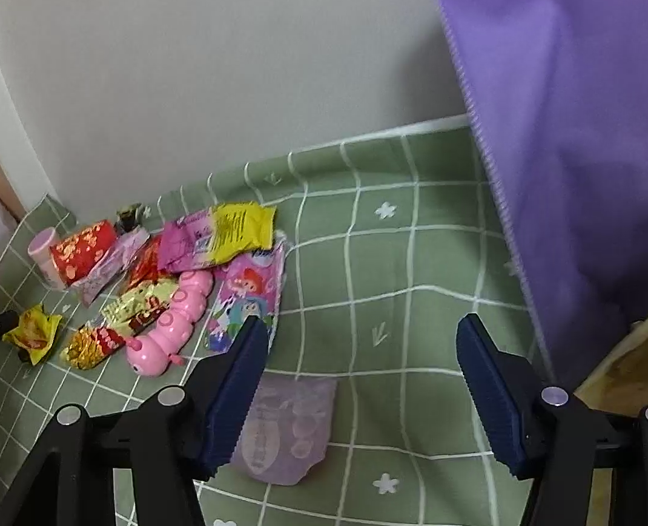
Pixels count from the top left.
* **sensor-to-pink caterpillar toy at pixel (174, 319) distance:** 0.292 metres
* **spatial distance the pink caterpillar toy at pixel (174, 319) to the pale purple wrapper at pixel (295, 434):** 0.139 metres
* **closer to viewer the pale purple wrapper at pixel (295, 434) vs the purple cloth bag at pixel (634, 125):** the purple cloth bag
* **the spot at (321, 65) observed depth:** 0.262 metres
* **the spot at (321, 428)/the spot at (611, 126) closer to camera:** the spot at (611, 126)
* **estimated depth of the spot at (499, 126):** 0.168 metres
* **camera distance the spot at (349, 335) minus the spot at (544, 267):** 0.053 metres
